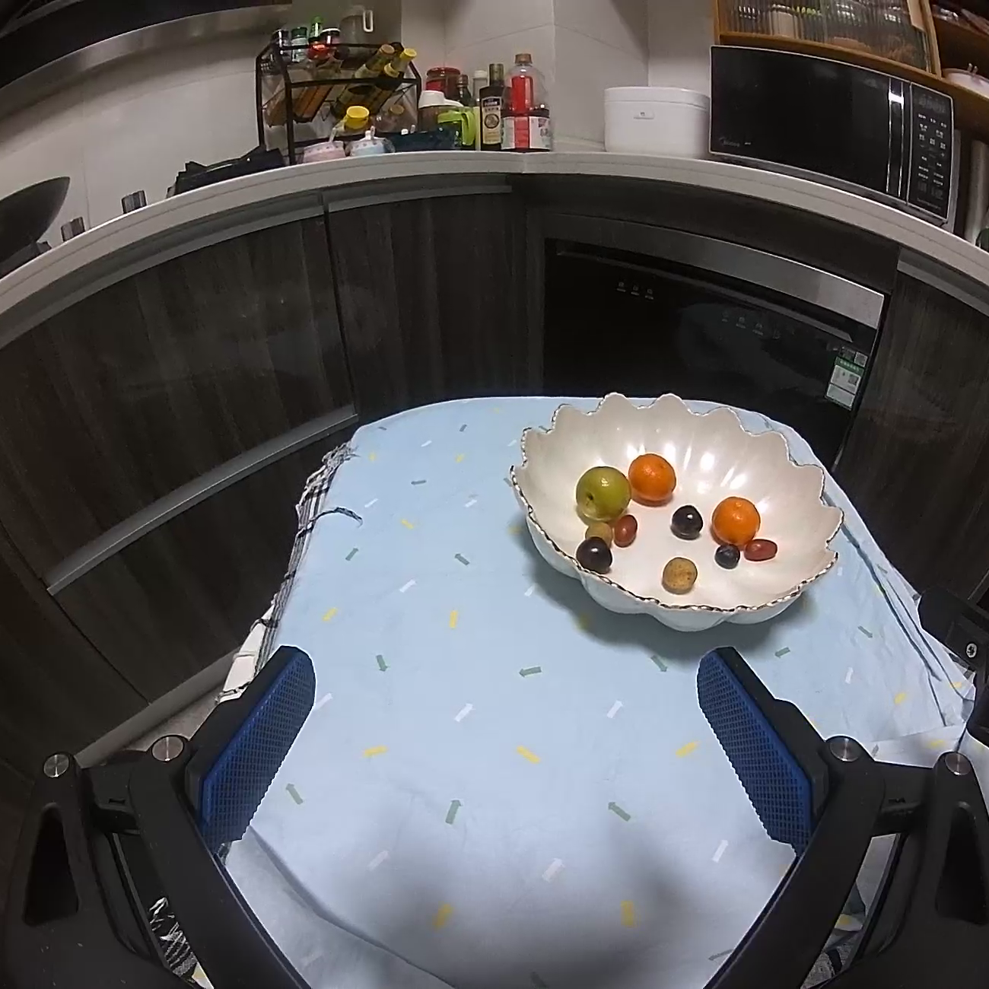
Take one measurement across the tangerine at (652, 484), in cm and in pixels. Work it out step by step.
True size ≈ 4.8 cm
Edge pixels: (652, 453), (652, 506)
Apparent size = 506 - 453 = 53 px
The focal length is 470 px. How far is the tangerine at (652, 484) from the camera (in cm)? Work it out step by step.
Depth = focal length × true size / apparent size = 470 × 4.8 / 53 = 42.6 cm
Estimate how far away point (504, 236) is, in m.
0.737
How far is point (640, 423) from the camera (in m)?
0.463
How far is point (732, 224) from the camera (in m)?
0.497
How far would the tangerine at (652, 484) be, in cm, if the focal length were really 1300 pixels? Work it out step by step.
Depth = focal length × true size / apparent size = 1300 × 4.8 / 53 = 117.7 cm
